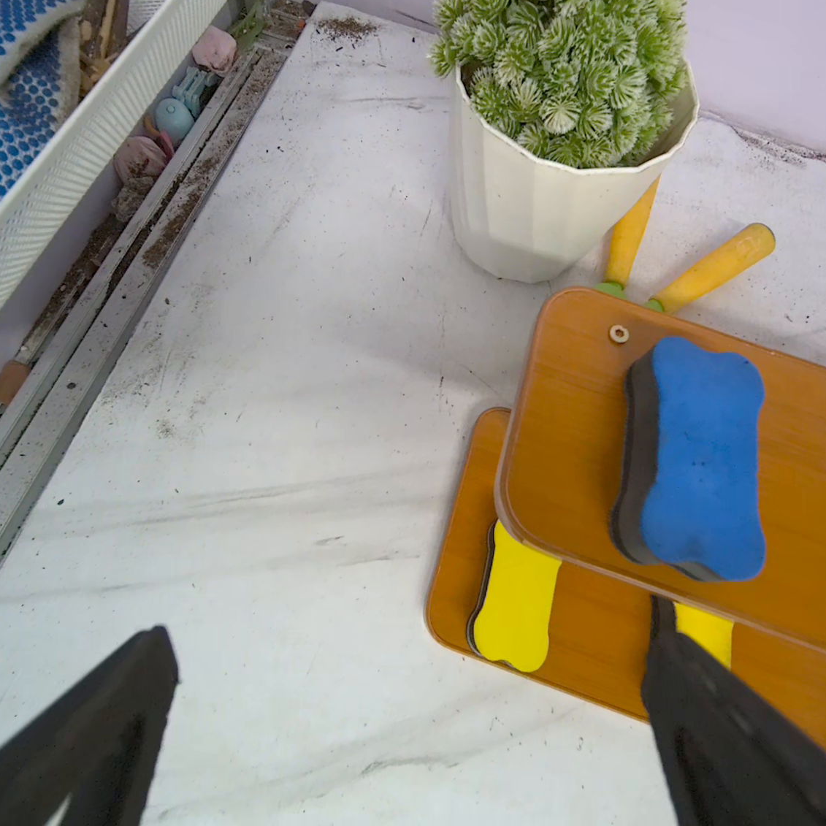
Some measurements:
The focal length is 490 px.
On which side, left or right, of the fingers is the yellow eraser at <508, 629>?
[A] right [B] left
[A]
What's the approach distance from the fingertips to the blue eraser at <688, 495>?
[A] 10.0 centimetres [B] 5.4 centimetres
[B]
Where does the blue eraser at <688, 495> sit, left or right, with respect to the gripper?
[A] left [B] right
[B]
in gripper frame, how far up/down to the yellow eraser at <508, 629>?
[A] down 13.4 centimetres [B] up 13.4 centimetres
[A]
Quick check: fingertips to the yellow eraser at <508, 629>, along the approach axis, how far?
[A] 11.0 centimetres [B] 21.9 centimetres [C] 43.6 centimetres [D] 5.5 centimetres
[A]
